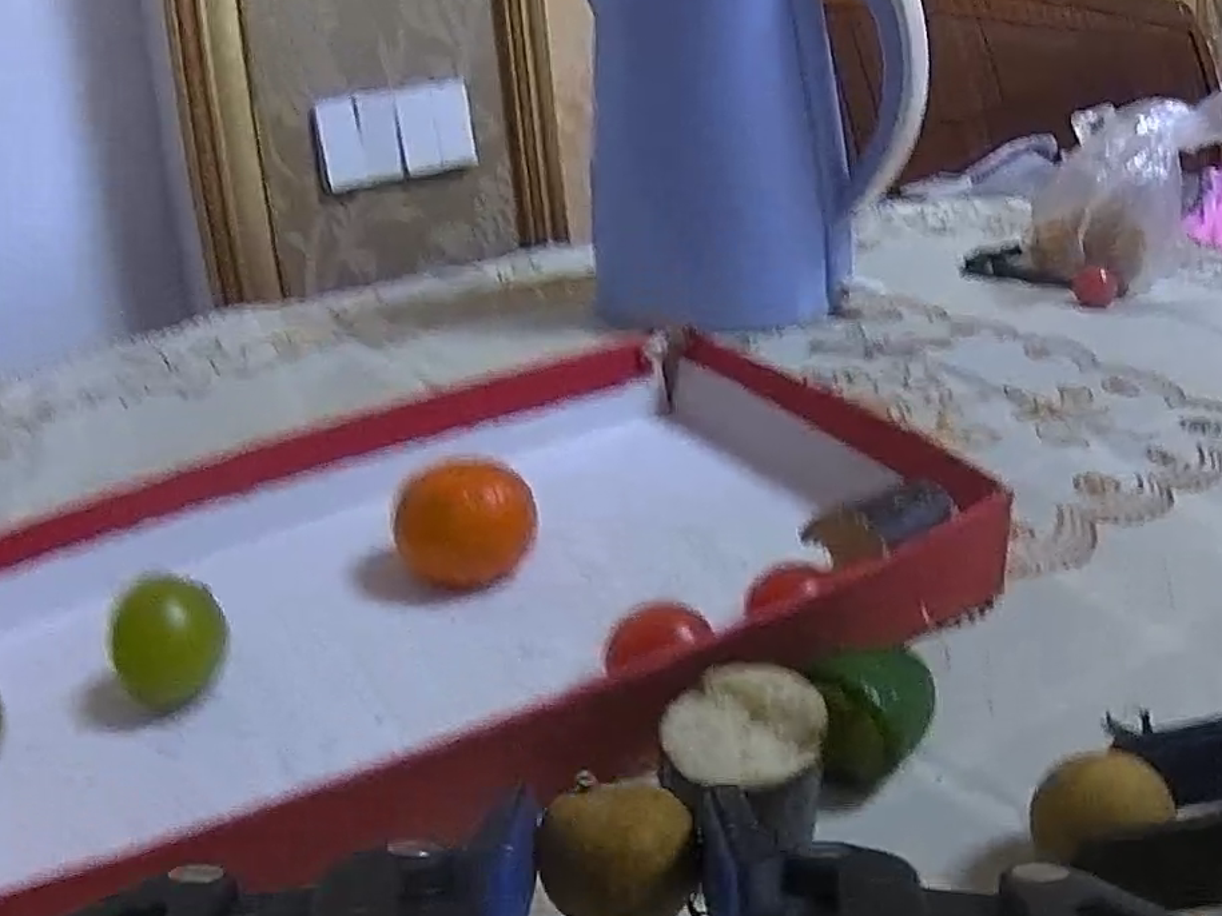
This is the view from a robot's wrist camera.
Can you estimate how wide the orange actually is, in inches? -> 1.7 in
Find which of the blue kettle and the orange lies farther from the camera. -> the blue kettle
